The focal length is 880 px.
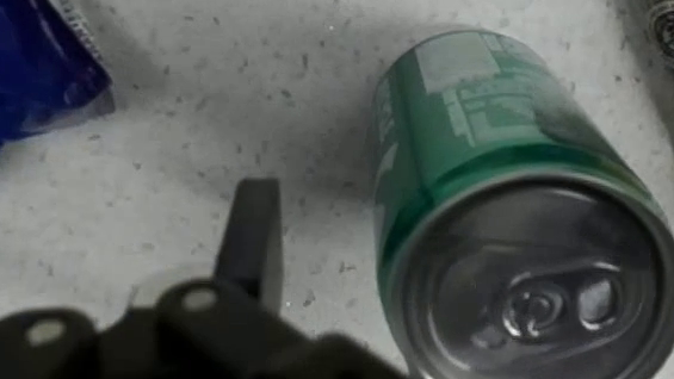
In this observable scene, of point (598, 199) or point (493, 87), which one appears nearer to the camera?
point (598, 199)

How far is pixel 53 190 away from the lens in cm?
27.3

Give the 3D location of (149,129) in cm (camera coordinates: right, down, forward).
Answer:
(-5.7, -1.8, 26.5)

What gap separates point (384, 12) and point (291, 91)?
0.04m

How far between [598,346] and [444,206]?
1.73 inches

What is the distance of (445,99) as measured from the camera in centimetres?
20.1

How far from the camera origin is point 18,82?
0.681ft

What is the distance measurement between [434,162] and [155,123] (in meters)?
0.12

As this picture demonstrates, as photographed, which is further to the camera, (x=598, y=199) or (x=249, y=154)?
(x=249, y=154)

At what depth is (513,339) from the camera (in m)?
0.17

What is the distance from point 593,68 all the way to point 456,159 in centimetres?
10.7

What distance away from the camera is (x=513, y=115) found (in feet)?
0.60

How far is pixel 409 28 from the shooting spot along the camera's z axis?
0.25 m

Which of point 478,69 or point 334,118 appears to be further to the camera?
point 334,118

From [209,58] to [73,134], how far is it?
0.05m

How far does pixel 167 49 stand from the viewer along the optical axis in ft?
0.84

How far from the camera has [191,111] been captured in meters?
0.26

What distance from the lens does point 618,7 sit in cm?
25.0

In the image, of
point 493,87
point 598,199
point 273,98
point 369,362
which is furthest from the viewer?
point 273,98

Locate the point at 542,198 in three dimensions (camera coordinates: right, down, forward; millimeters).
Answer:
(38, 2, 162)

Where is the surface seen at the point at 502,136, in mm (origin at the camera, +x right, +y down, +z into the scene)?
(33, -11, 171)

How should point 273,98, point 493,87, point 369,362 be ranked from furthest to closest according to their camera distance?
1. point 273,98
2. point 493,87
3. point 369,362

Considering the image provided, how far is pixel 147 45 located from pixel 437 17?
8.5 cm
